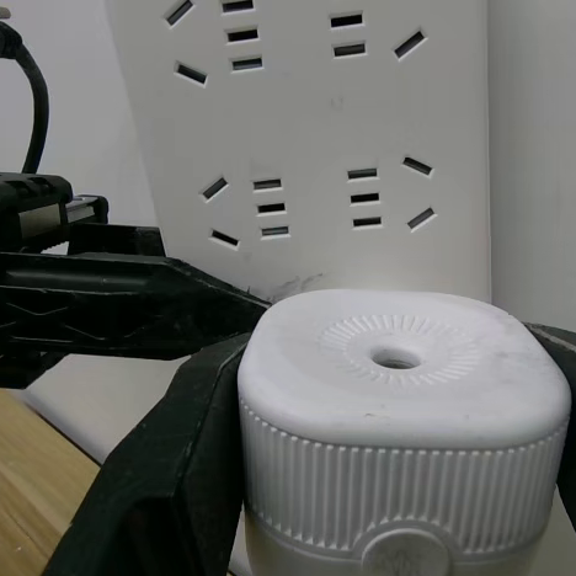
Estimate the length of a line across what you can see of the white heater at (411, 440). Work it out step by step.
Real span ≈ 4.9 cm
Edge pixels: (241, 436), (563, 445)
Span in the image = √((563 − 241)² + (445 − 436)²) = 322 px
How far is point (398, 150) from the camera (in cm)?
10.9
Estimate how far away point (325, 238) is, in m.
0.118
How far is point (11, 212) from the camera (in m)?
0.125
